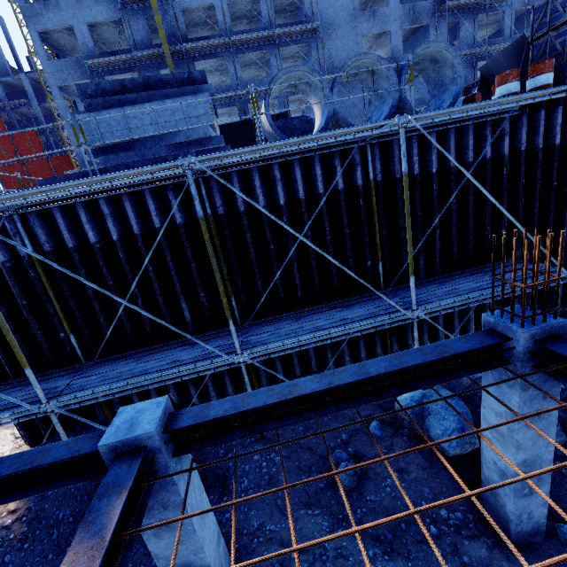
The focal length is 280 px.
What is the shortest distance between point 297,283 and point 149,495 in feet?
17.7

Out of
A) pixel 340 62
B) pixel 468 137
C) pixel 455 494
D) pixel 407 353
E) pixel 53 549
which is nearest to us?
pixel 407 353

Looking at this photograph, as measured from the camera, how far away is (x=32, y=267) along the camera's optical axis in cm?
652

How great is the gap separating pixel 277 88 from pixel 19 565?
11.5 meters

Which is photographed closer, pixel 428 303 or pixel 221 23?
pixel 428 303

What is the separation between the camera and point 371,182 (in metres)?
6.95

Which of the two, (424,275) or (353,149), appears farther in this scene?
(424,275)

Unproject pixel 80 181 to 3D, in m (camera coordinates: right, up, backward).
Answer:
(-3.42, 1.72, -4.76)

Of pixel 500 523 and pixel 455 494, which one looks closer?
pixel 500 523

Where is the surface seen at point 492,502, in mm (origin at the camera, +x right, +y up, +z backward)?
(3493, -3671, -4746)

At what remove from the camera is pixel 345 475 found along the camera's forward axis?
5.50 m

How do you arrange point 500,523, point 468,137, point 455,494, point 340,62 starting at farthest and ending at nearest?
1. point 340,62
2. point 468,137
3. point 455,494
4. point 500,523

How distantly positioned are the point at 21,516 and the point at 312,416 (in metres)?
6.97

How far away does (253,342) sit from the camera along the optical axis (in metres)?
6.56

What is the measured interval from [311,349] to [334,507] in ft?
11.9

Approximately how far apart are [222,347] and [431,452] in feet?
15.8

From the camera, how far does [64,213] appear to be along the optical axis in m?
6.36

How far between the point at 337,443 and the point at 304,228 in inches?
200

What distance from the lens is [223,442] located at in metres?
3.37

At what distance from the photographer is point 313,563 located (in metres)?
4.50

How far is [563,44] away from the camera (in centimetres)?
794

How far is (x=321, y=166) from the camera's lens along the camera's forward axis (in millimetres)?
6848

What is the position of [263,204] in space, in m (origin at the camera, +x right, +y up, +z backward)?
(-0.48, 1.92, -6.86)
